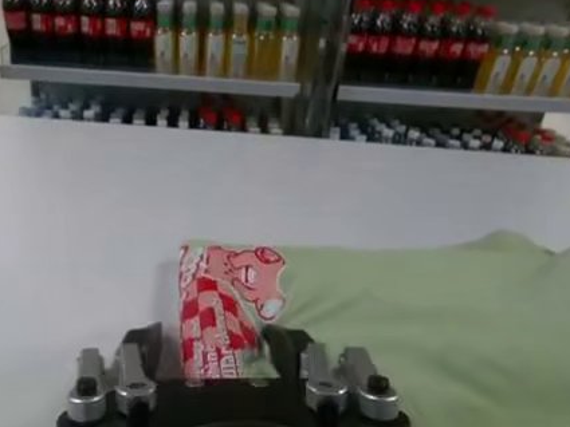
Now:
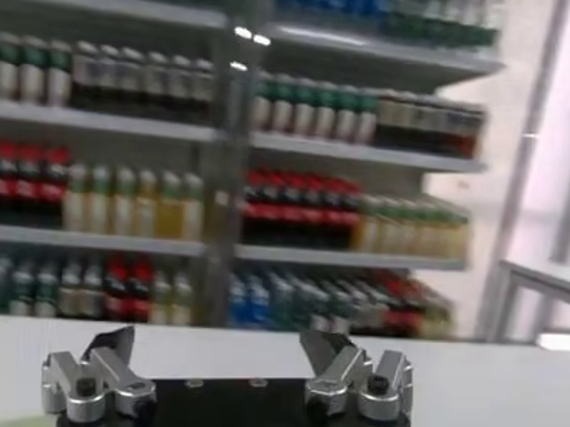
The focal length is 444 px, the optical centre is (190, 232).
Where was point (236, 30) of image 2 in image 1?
out of view
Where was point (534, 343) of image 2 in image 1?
out of view
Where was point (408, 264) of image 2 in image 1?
[544, 107]
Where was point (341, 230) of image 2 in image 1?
[463, 66]
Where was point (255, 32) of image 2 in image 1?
out of view
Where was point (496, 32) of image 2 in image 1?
out of view
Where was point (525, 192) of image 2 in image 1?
out of view
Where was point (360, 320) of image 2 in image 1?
hidden
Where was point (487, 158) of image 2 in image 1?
out of view
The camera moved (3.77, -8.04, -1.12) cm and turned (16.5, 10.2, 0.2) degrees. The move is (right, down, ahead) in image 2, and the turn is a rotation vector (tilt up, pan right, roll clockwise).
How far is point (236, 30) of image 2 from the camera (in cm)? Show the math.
Same point in image 1: out of view, so can't triangulate
Depth ≈ 129.9 cm
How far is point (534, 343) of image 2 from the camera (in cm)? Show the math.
Same point in image 1: out of view, so can't triangulate
Depth ≈ 248.4 cm
